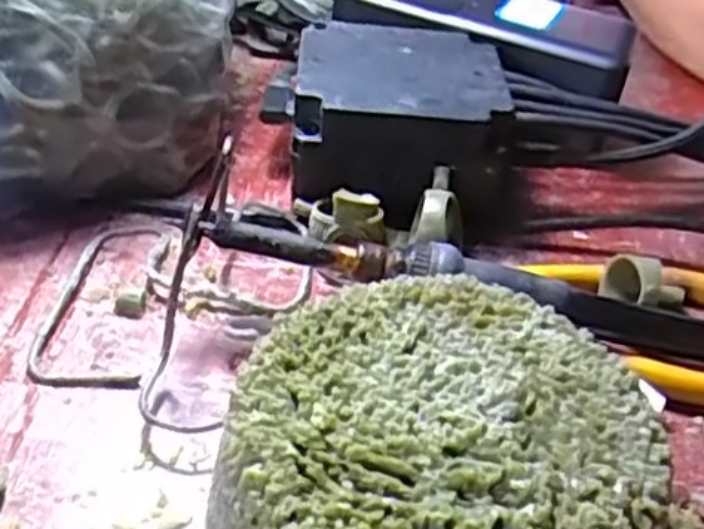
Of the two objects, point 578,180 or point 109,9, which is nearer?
point 109,9

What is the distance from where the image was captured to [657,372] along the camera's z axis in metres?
0.269

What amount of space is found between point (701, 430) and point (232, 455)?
148mm

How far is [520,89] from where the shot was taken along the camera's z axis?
13.38 inches

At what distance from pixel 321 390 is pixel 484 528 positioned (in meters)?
0.049

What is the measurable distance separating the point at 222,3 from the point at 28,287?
0.420ft

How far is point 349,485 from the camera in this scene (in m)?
0.186

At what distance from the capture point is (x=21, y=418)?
24.8 centimetres

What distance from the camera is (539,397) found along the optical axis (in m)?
0.206

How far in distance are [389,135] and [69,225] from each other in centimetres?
12.0

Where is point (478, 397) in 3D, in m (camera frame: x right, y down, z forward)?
(0.029, 0.031, 0.203)

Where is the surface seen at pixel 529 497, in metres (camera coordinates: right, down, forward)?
(0.037, 0.049, 0.183)

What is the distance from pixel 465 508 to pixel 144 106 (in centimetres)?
19.5

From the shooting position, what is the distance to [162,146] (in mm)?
324

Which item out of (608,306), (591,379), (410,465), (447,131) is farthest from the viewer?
(447,131)

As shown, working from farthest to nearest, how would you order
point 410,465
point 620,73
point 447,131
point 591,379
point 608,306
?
point 620,73
point 447,131
point 608,306
point 591,379
point 410,465

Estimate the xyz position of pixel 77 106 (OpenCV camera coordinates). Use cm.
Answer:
(-9.1, -5.3, 29.8)

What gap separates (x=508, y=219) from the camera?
0.333 meters

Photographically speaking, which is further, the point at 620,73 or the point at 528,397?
the point at 620,73

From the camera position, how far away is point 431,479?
186 mm

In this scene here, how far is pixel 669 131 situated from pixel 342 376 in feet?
0.668

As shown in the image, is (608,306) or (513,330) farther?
(608,306)

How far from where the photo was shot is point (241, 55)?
440 mm
